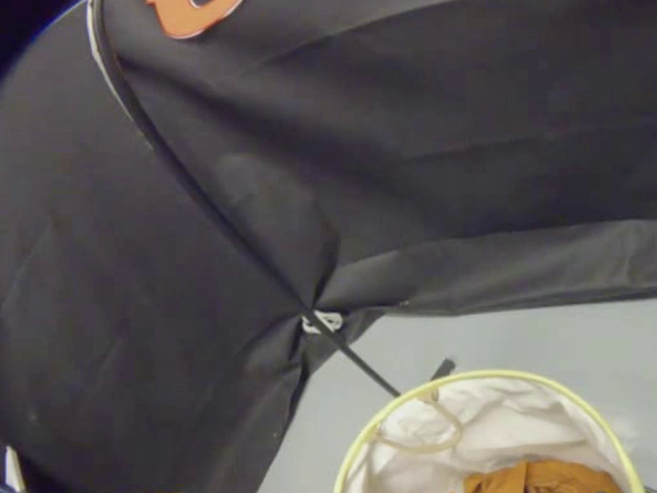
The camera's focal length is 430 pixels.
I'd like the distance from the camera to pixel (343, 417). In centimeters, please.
113.8 cm.
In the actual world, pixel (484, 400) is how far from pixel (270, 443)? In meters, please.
0.980 m.
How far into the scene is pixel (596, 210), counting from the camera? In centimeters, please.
83.4 cm.
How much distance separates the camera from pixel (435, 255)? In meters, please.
1.163 m.
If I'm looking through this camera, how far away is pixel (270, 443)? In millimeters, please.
1238 mm.
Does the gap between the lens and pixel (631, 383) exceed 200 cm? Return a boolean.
False
